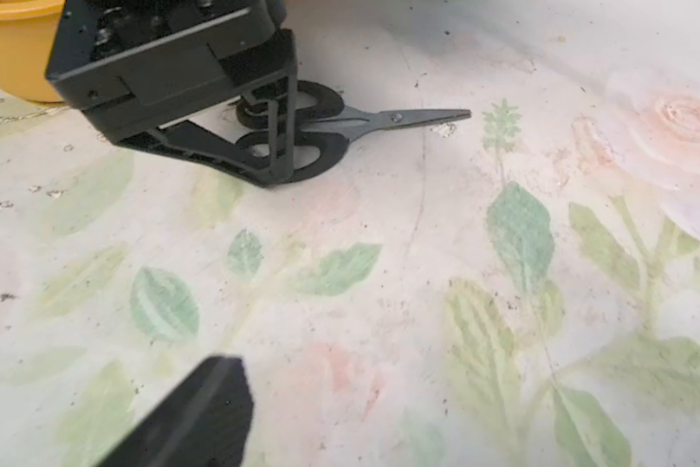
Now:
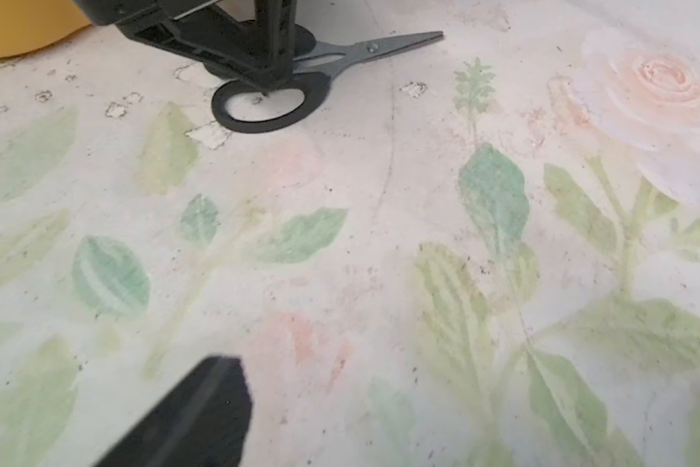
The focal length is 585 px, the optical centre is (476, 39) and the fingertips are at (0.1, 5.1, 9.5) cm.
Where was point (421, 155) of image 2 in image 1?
[451, 193]
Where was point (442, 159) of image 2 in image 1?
[470, 197]
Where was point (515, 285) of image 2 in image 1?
[541, 321]
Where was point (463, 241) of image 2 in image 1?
[490, 277]
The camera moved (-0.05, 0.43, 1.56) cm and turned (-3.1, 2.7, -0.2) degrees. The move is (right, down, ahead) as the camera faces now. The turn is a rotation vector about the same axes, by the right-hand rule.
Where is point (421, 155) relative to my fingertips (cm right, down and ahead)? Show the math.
Match in image 1: (451, 193)
Lens distortion: small
Without the rotation = (451, 193) rotated by (3.1, -2.7, 0.2) degrees = (423, 160)
Parallax in y = 160 - 155 = 5 px, too small to triangulate
Estimated depth ≈ 27.0 cm
Right of the camera ≈ -2.5 cm
Down from the camera ≈ 5.0 cm
Offset = (right, down, depth) - fingertips = (-2.5, 5.0, 27.0) - (0.1, 5.1, 9.5) = (-2.6, -0.1, 17.5) cm
Is that point where the fingertips would close? no
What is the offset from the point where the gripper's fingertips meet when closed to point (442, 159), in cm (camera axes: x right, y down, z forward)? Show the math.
Match in image 1: (470, 197)
Lens distortion: small
Without the rotation = (470, 197) rotated by (3.1, -2.7, 0.2) degrees = (442, 164)
Parallax in y = 164 - 159 = 5 px, too small to triangulate
Estimated depth ≈ 27.0 cm
Right of the camera ≈ -1.6 cm
Down from the camera ≈ 5.2 cm
Offset = (right, down, depth) - fingertips = (-1.6, 5.2, 27.0) - (0.1, 5.1, 9.5) = (-1.7, 0.1, 17.5) cm
Is that point where the fingertips would close? no
